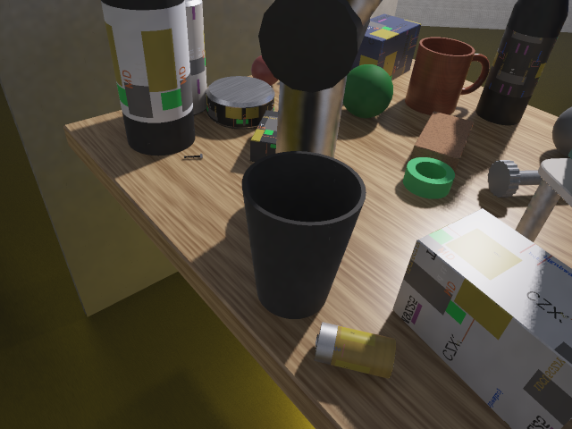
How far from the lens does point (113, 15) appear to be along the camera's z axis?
1.294ft

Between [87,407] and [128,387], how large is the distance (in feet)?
0.27

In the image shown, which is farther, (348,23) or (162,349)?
(162,349)

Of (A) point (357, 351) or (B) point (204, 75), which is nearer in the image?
(A) point (357, 351)

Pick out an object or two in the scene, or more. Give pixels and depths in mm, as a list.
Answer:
- cup [295,247]: 266 mm
- ball [367,91]: 535 mm
- battery [355,349]: 283 mm
- bolt [509,178]: 438 mm

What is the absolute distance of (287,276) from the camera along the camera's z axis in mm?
290

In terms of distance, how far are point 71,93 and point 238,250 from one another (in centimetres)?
55.2

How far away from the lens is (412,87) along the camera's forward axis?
60.2cm

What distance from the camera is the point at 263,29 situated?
0.29 metres

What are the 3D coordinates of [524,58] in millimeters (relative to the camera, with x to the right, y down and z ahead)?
(290, -190, 536)

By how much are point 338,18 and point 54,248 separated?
1179 millimetres

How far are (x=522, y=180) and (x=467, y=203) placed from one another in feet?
0.20

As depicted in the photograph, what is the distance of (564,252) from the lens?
0.40m

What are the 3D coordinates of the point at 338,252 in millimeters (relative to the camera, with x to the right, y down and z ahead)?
(34, 25, 285)

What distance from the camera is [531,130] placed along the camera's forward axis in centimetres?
58.7

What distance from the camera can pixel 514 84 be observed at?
21.93 inches

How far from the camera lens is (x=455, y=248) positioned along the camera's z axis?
287mm

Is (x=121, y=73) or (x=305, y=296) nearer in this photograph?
(x=305, y=296)
